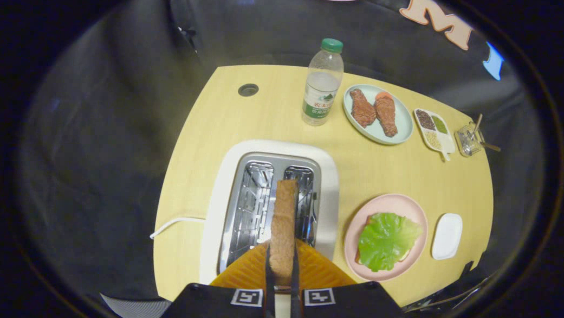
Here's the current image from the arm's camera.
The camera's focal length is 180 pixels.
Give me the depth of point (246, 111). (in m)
About 0.439 m
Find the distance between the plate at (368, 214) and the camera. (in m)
About 0.299 m
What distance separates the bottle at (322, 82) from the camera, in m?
About 0.280 m
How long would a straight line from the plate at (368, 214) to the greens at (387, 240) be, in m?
About 0.073 m
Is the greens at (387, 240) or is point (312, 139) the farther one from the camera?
Point (312, 139)
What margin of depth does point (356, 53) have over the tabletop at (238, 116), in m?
About 0.088 m
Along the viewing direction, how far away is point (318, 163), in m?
About 0.183 m
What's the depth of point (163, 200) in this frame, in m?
About 0.330 m
